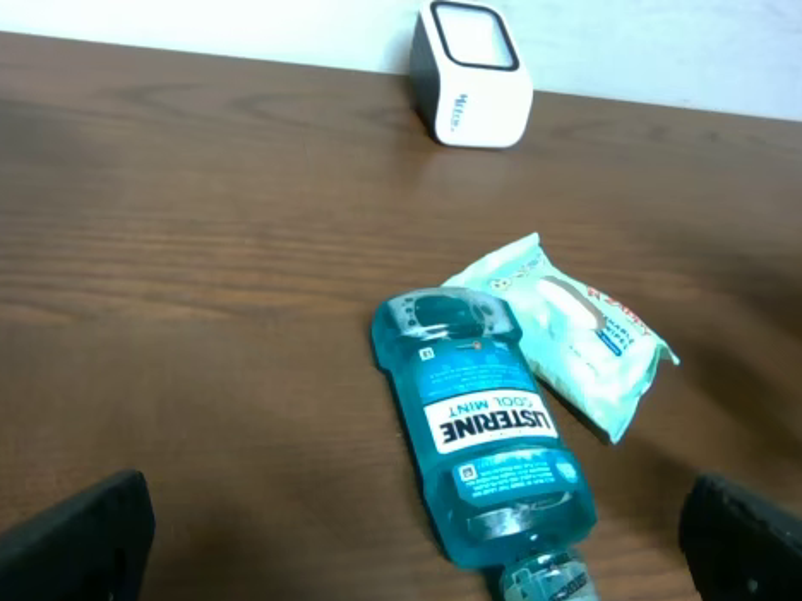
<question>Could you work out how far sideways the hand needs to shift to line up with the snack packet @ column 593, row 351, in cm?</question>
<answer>9.3 right</answer>
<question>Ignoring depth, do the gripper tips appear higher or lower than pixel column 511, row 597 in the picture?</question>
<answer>higher</answer>
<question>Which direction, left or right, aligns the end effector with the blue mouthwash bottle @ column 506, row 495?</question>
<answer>right</answer>
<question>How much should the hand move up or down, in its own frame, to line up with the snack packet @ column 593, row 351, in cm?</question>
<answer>7.4 down</answer>
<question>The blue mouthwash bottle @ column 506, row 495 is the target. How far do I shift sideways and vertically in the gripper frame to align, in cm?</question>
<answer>3.6 right; 8.4 down</answer>
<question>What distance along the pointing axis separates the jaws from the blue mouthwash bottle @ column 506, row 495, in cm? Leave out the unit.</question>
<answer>8.7</answer>
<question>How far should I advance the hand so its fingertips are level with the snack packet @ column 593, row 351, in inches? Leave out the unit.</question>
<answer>7.0</answer>
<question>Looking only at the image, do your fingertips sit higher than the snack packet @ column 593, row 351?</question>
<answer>no</answer>
